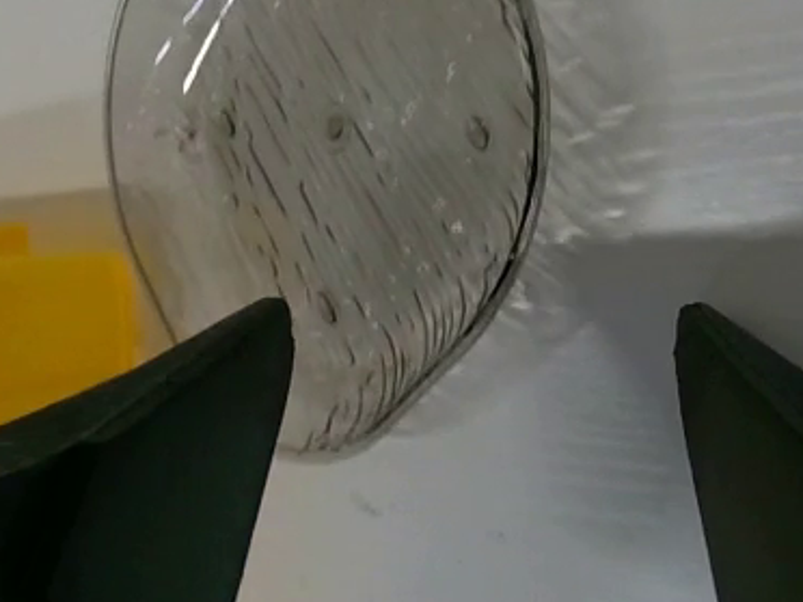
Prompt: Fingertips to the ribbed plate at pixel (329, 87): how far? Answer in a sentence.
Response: The ribbed plate is located 84 mm from the end effector's fingertips.

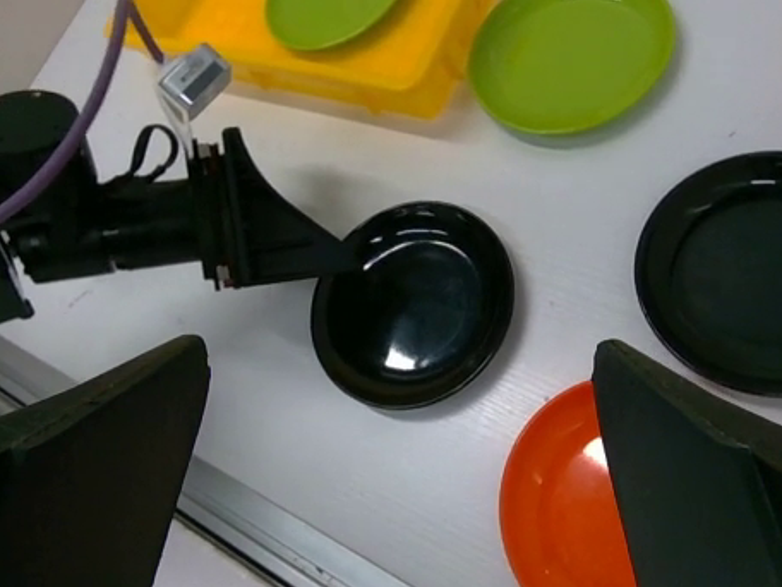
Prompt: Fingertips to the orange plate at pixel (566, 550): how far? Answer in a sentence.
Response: The orange plate at pixel (566, 550) is located 283 mm from the end effector's fingertips.

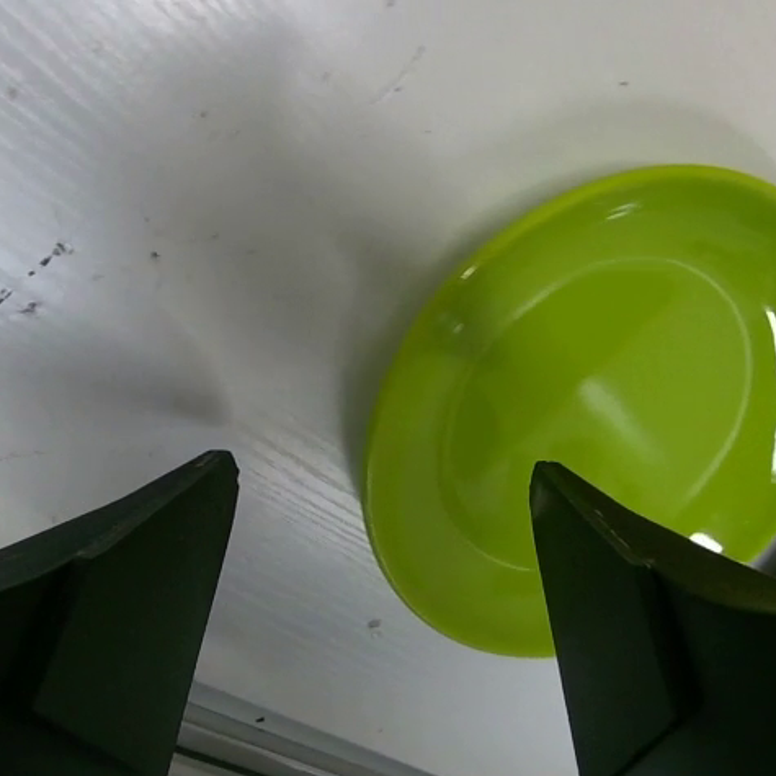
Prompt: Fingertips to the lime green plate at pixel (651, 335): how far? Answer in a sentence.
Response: The lime green plate is located 87 mm from the end effector's fingertips.

